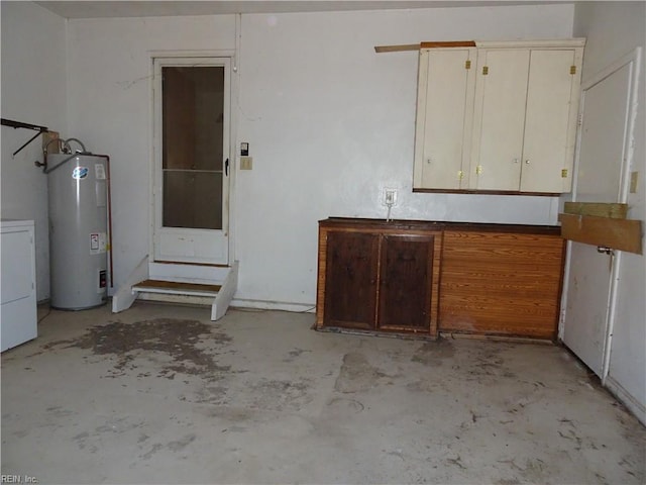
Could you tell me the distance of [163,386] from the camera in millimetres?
2631

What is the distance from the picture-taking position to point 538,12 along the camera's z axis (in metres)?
3.80

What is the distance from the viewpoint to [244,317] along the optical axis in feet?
13.6

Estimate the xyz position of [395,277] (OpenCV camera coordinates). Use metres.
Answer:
(0.59, 0.29, 3.61)

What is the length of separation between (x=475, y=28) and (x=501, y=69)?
56 centimetres

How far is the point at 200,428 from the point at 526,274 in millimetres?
2702

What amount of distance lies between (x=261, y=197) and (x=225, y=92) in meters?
1.10

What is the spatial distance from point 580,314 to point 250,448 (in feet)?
8.46

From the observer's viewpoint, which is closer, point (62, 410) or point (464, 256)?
point (62, 410)

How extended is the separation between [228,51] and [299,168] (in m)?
1.33

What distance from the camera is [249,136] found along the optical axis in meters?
4.32

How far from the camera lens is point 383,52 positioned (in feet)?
13.2

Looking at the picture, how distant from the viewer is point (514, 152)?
366 cm

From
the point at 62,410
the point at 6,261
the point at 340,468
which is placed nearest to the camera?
the point at 340,468

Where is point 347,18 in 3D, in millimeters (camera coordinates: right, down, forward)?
(229, -2072, 4059)

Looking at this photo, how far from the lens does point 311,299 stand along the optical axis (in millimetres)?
4383

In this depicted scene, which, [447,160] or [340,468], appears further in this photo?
[447,160]

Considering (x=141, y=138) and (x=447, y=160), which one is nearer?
(x=447, y=160)

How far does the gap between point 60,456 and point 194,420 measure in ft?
1.94

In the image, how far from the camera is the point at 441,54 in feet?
12.1

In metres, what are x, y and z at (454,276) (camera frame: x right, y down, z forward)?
(1.08, 0.28, 3.60)

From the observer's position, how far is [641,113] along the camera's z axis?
2533 mm

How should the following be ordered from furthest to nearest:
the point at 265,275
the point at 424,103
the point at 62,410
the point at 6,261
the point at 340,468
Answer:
the point at 265,275 > the point at 424,103 > the point at 6,261 > the point at 62,410 > the point at 340,468
